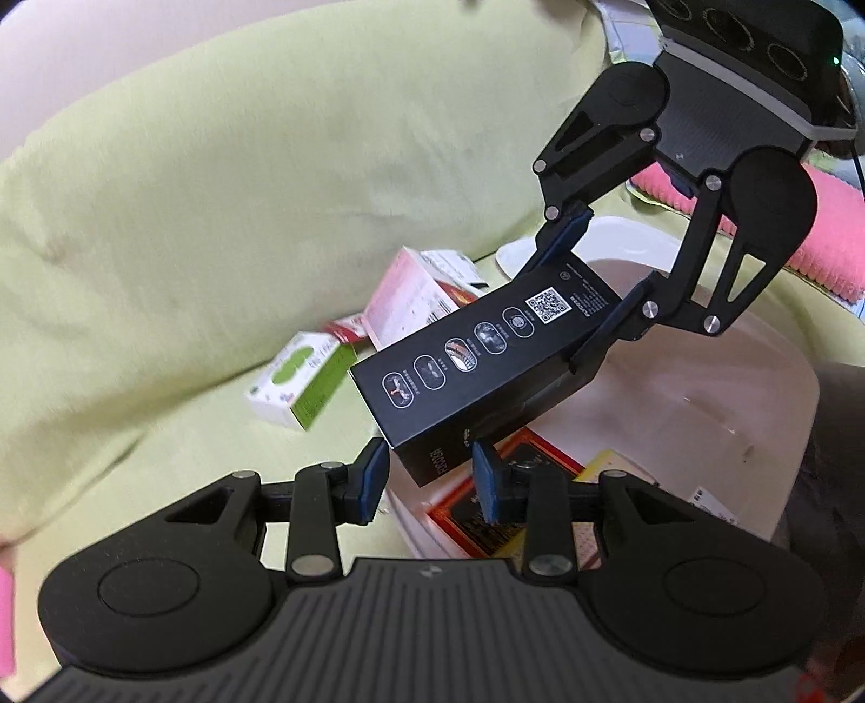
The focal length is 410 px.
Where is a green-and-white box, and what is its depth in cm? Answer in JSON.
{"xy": [297, 384], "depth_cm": 43.1}
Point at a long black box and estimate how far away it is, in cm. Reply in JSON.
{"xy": [486, 356], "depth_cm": 15.5}
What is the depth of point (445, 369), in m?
0.153
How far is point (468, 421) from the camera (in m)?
0.150
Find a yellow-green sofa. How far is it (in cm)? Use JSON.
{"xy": [215, 216], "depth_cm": 34.5}
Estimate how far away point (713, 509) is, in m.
0.252
